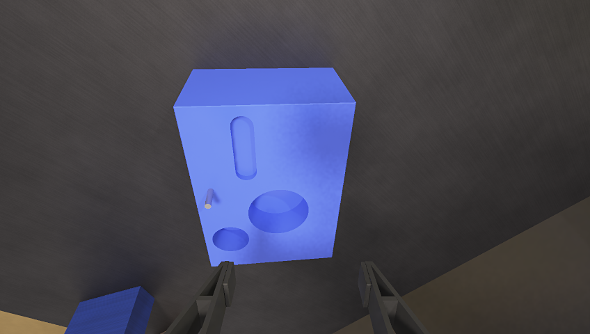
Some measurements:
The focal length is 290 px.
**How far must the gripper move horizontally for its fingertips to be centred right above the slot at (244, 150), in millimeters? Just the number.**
37

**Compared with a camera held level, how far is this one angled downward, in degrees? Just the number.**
53

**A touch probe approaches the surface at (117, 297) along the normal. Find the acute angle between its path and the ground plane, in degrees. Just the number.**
0

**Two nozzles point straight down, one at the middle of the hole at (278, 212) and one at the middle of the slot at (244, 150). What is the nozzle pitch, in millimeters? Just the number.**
63

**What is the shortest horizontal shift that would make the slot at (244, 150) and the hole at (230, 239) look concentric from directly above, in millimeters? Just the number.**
88

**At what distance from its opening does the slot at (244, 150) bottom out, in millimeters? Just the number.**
5

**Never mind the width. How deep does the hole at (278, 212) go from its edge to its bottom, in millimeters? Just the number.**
23

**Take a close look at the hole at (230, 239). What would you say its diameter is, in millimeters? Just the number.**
30

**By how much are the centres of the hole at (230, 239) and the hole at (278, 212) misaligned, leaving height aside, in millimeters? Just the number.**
48

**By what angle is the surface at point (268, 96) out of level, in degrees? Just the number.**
90

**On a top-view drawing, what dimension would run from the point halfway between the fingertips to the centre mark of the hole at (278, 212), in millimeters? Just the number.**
33

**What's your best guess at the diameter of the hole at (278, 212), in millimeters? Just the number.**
47

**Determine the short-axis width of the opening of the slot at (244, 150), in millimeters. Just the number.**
14

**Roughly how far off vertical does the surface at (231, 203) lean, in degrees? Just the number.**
90

